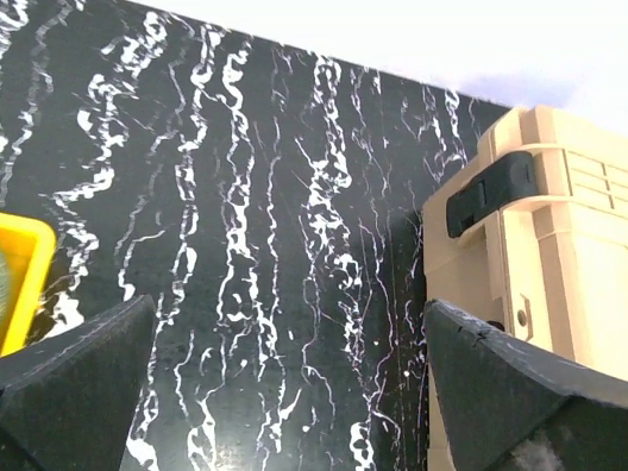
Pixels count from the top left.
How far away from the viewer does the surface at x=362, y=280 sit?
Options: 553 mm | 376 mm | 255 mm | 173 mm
553 mm
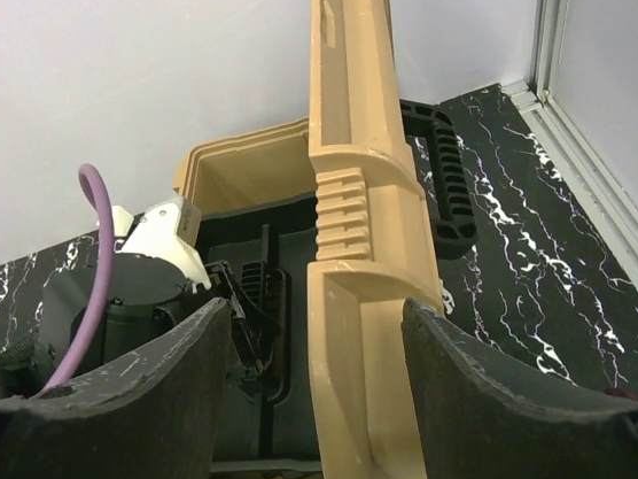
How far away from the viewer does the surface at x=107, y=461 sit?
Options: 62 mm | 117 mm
62 mm
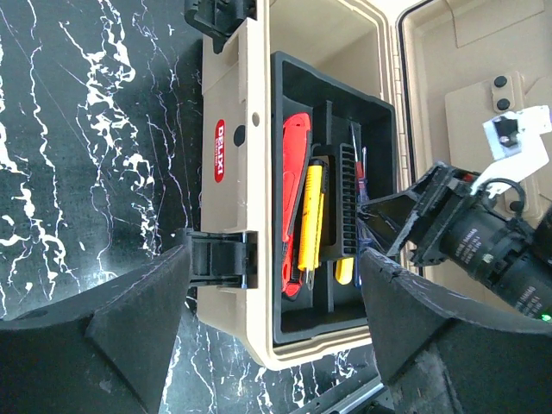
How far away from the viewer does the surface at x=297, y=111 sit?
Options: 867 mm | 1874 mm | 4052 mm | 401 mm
401 mm
